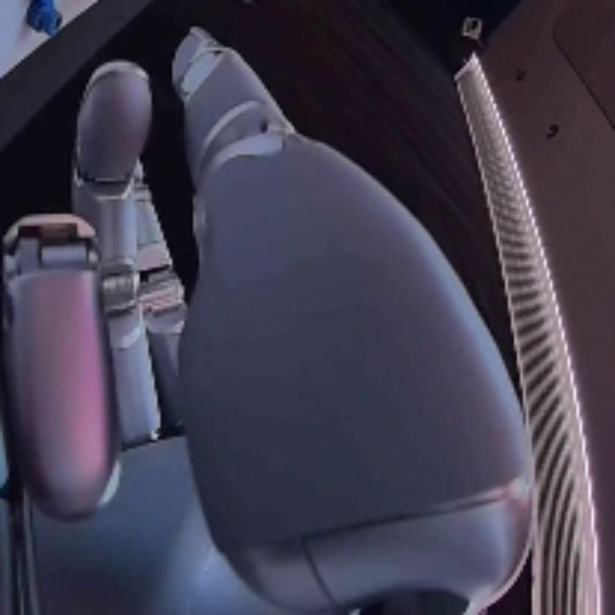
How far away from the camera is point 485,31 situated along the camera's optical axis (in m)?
2.56

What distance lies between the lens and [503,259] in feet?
6.98

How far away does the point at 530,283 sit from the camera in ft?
6.46

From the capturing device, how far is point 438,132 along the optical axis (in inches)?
82.21

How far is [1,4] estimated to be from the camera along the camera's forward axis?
0.520 feet

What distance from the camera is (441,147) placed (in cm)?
204.6

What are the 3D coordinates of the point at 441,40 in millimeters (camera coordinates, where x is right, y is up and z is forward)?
(1044, 1497, 2602)

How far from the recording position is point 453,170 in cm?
205.8

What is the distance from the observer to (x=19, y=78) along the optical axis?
0.24 metres

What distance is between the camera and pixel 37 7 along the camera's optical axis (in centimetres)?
18.8

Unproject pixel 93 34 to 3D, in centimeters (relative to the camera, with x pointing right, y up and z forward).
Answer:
(-23.3, 23.8, 35.2)

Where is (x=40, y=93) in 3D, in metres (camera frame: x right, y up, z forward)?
(-0.256, 0.159, 0.302)
